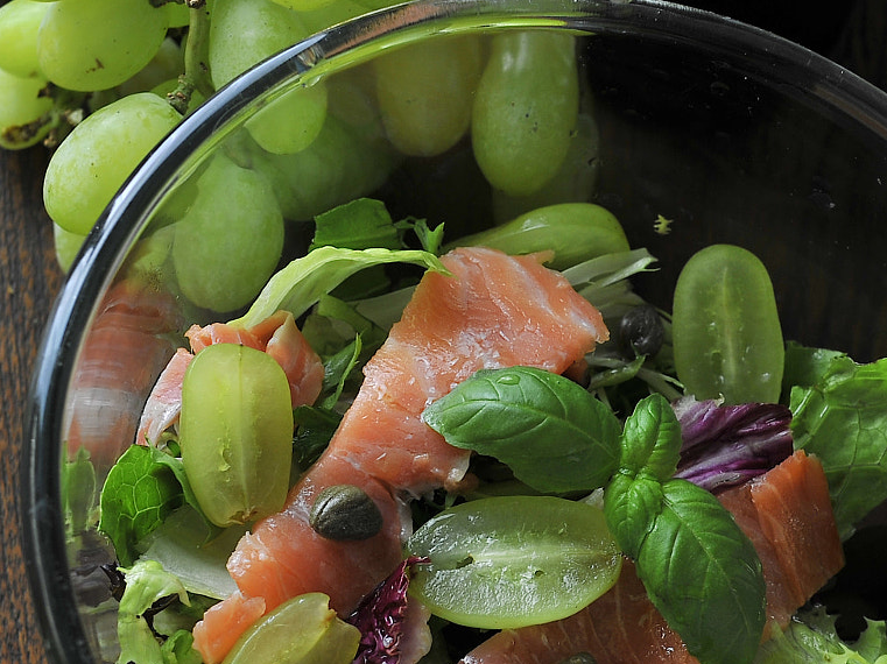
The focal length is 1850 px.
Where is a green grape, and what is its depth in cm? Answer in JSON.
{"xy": [512, 559], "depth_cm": 37.4}
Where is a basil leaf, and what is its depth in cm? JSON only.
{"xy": [692, 569], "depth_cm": 36.2}
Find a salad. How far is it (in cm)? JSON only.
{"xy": [521, 609], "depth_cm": 37.0}
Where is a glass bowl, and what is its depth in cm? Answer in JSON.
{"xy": [838, 289], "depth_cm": 43.4}
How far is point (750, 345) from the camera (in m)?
0.417
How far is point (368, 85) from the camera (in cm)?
39.9
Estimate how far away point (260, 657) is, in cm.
36.0
